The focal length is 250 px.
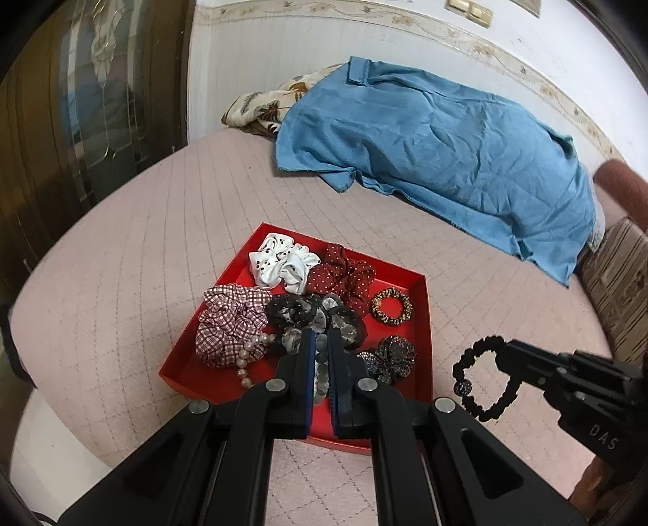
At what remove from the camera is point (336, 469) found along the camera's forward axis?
0.167m

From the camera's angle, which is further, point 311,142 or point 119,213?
point 311,142

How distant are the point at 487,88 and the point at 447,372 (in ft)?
3.045

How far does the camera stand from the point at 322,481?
6.18 inches

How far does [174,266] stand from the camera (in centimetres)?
29.0

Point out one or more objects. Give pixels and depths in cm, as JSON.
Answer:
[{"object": "pale pink quilted cover", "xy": [122, 259], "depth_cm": 27.6}, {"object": "rumpled blue cloth", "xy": [425, 154], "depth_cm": 50.1}, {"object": "cream floral-print fabric", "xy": [263, 105], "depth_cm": 59.2}, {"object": "shallow red cardboard tray", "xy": [419, 320], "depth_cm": 28.4}]

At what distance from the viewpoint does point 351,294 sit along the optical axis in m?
0.279

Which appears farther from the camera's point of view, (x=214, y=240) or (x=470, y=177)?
(x=470, y=177)

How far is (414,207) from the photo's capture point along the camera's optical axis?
0.548 metres

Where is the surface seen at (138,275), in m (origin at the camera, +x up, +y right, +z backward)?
(-0.005, -0.243, -0.265)

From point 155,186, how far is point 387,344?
52.6cm

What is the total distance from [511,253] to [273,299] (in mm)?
611

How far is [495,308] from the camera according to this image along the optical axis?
359 mm

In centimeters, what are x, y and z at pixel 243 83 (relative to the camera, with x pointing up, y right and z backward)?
(77.5, -32.3, -77.5)

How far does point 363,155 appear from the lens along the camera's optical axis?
1.775 feet

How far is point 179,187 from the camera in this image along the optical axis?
16.89 inches

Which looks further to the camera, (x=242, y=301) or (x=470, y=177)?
(x=470, y=177)

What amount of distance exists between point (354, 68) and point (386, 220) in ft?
1.905
